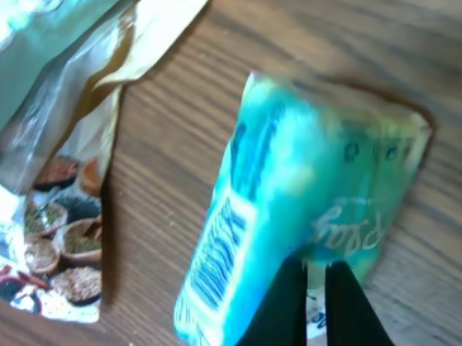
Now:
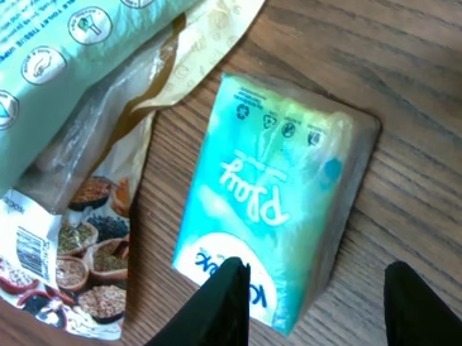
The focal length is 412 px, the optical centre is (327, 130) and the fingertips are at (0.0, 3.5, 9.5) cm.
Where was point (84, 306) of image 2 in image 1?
[58, 289]
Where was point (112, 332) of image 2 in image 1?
[89, 315]
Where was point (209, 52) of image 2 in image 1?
[171, 22]
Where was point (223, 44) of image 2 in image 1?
[185, 14]
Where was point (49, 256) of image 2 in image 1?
[16, 239]
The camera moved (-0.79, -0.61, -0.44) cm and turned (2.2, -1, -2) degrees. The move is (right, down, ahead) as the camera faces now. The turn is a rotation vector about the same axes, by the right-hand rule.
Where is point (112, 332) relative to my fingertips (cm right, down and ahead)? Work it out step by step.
Match in image 1: (89, 315)
Lens distortion: small
Corrected for the turn = (89, 315) rotated by (-2.2, 1, 2) degrees = (88, 324)
Shift in x = 88 - 112 = -24 px
Pixels from centre = 88 - 327 = -239 px
Depth = (focal length * move right - pixels from centre * move ahead) / shift = (412 * (-0.79) - (-239) * (-0.44)) / (-24) = (-325.48 - 105.16) / (-24) = -430.64 / (-24) = 17.9 cm
Right of the camera ~ -9.5 cm
Down from the camera ~ 8.9 cm
Offset = (right, down, depth) - fingertips = (-9.5, 8.9, 17.9) - (0.0, 3.5, 9.5) = (-9.5, 5.4, 8.4) cm
Between the fingers? no
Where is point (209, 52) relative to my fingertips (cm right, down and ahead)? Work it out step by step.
Match in image 1: (171, 22)
Lens distortion: small
Corrected for the turn = (171, 22) rotated by (-2.2, 1, 2) degrees = (184, 34)
Shift in x = 184 - 209 = -25 px
Pixels from centre = 184 - 327 = -143 px
Depth = (focal length * move right - pixels from centre * move ahead) / shift = (412 * (-0.79) - (-143) * (-0.44)) / (-25) = (-325.48 - 62.92) / (-25) = -388.4 / (-25) = 15.5 cm
Right of the camera = (x - centre x) * depth / focal length = (209 - 327) * 15.5 / 412 = -4.4 cm
Down from the camera = (y - centre y) * depth / focal length = (52 - 130) * 15.5 / 412 = -2.9 cm
Offset = (right, down, depth) - fingertips = (-4.4, -2.9, 15.5) - (0.0, 3.5, 9.5) = (-4.4, -6.4, 6.0) cm
Between the fingers? no
